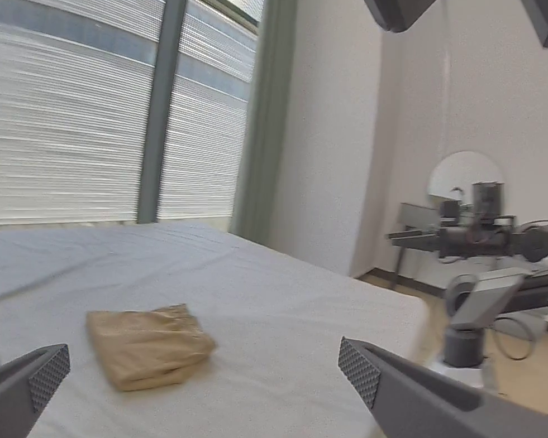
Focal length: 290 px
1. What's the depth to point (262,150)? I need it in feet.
7.4 feet
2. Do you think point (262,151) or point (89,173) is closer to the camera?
Point (89,173)
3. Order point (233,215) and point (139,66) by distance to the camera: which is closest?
Point (139,66)
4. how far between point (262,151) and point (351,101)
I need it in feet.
2.6 feet
